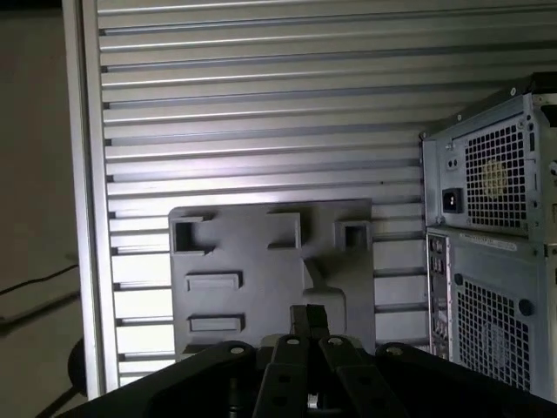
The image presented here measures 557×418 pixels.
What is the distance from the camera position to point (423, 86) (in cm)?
36.6

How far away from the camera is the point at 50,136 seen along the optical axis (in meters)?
1.188

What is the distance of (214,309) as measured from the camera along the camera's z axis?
367mm

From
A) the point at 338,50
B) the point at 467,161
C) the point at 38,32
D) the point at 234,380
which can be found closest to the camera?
the point at 234,380

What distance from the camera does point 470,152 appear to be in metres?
0.297

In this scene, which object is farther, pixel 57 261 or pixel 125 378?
pixel 57 261

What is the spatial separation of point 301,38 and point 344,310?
0.941ft

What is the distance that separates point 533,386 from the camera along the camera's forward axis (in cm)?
21.6

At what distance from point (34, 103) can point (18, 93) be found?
0.218ft

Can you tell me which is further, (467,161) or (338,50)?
(338,50)

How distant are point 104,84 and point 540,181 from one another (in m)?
0.404

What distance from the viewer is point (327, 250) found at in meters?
0.367

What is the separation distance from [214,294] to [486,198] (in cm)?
27.3

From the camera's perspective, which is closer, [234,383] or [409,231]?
[234,383]

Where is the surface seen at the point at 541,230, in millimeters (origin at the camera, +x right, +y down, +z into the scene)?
(156, 10, 202)

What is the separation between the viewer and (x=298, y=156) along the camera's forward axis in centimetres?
37.0

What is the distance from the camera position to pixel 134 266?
1.232ft

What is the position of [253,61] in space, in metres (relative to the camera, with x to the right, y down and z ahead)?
(-0.027, -0.163, 0.368)

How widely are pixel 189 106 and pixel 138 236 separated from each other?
0.151 m

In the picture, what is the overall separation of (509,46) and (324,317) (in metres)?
0.381

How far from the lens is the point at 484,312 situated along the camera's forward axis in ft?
0.864

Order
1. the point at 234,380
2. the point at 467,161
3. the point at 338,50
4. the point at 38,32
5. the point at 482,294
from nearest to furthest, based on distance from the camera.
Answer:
the point at 234,380, the point at 482,294, the point at 467,161, the point at 338,50, the point at 38,32

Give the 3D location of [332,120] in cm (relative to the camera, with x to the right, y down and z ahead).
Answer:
(5.8, -9.9, 36.9)
